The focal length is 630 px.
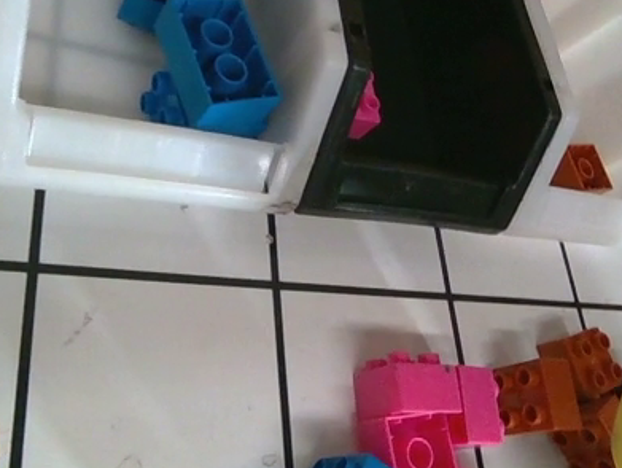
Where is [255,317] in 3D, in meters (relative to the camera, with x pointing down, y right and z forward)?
(0.035, -0.023, 0.266)

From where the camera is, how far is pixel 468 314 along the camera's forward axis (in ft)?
1.080

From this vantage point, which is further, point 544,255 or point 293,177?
point 544,255

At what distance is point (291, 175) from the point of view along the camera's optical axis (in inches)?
9.78

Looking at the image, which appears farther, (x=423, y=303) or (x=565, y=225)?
(x=565, y=225)

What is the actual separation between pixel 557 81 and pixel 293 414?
197mm

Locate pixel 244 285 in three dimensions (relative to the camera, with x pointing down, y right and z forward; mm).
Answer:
(22, -28, 269)

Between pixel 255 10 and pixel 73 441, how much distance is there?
19.6 cm

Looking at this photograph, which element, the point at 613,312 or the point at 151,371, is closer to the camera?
the point at 151,371

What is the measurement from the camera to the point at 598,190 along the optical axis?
38.8 centimetres

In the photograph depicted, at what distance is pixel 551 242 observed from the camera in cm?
38.5

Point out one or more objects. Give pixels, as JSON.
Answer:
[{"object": "pink brick", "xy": [366, 107]}]

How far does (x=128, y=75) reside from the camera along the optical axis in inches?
10.69

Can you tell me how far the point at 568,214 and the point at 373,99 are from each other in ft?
0.400

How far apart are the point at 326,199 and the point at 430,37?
0.511ft

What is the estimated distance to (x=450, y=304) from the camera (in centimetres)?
32.5

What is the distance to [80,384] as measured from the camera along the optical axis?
222 mm

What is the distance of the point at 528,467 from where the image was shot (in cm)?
31.4
